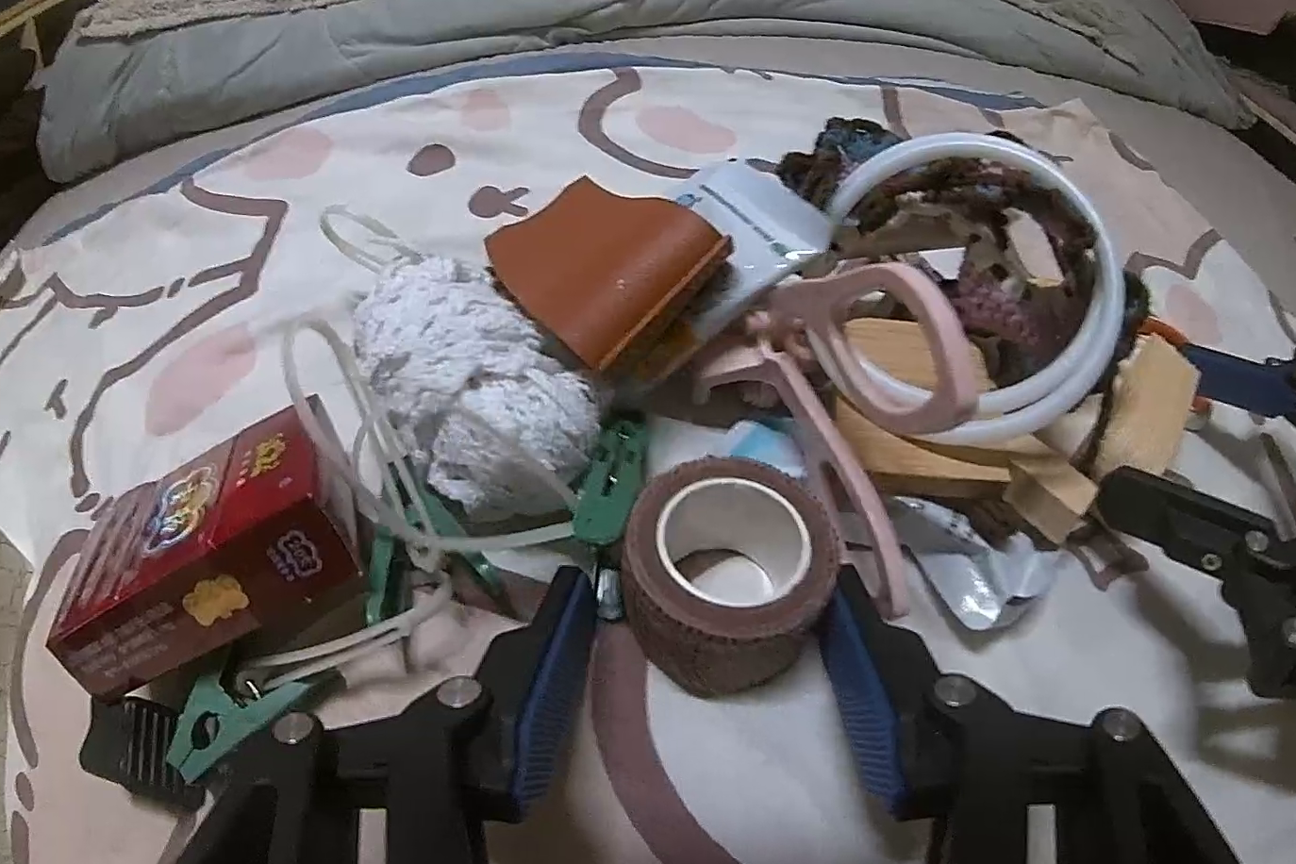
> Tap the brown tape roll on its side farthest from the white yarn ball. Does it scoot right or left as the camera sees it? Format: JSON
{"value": "left"}
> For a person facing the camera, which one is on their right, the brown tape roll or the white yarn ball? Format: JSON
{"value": "the white yarn ball"}
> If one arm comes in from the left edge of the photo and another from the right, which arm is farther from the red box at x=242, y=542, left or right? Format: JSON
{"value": "right"}
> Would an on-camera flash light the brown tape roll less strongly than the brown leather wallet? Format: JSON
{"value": "no"}
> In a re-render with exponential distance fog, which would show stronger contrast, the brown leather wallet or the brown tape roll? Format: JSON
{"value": "the brown tape roll"}
